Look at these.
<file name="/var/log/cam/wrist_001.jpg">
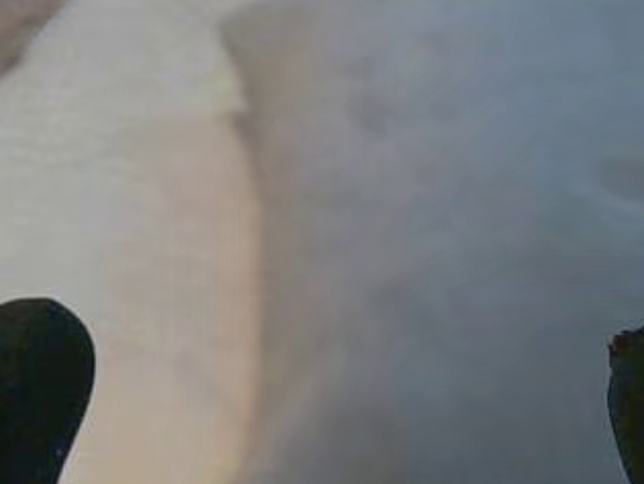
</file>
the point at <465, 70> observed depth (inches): 12.7
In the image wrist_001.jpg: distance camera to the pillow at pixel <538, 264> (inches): 9.7
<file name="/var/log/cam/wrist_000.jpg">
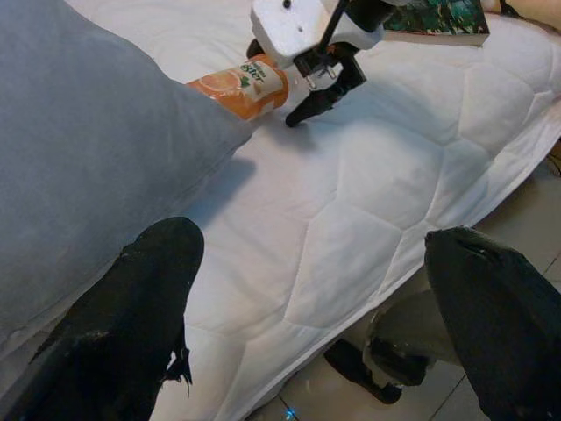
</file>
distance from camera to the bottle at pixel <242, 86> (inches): 11.7
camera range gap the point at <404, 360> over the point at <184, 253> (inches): 15.3
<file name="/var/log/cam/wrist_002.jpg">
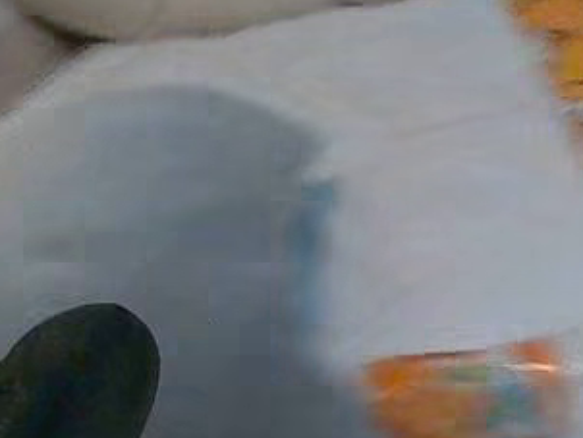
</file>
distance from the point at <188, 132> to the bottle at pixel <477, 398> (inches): 9.0
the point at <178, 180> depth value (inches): 16.4
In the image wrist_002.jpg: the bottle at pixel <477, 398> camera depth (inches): 14.3
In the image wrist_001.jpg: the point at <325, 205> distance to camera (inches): 12.0
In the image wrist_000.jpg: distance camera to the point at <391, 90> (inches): 15.2
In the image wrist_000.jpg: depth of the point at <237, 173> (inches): 12.4
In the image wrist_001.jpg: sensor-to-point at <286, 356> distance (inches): 10.7
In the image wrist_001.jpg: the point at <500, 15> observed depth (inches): 13.8
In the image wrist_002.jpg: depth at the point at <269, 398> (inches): 13.0
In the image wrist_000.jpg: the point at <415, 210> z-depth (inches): 14.3
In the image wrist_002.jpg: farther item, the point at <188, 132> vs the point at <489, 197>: point at <489, 197>
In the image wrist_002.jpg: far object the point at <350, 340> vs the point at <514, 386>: point at <350, 340>
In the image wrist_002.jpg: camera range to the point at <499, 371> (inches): 14.5
